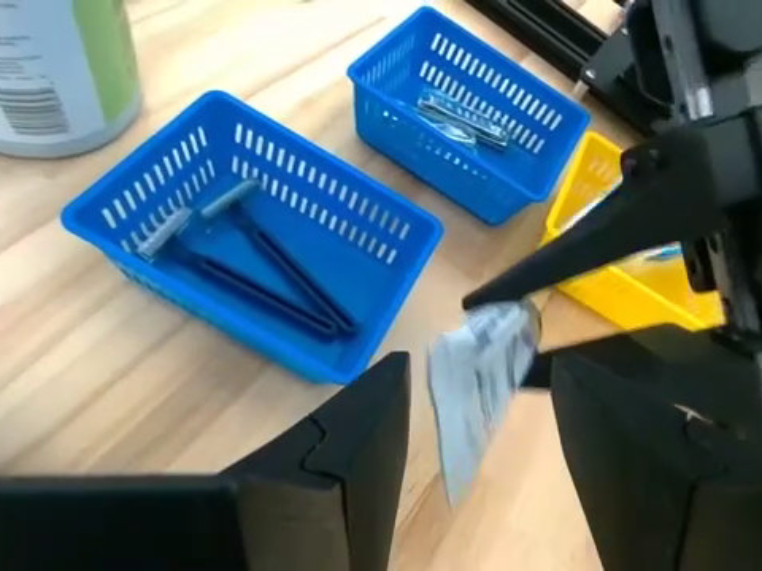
<question>Need depth of the blue bin seen at <427, 54> from the camera. (Unit: millimeters)</question>
<answer>400 mm.</answer>
<question>Does the blue bin seen at <427, 54> sit on the left-hand side of the gripper in this picture? Return a boolean.</question>
<answer>True</answer>
<question>How far laterally do the gripper fingers have to travel to be aligned with the yellow bin seen at <640, 292> (millimeters)?</question>
<answer>121 mm right.</answer>
<question>Let me know the depth of the yellow bin seen at <640, 292>. (Unit: millimeters)</question>
<answer>335 mm.</answer>
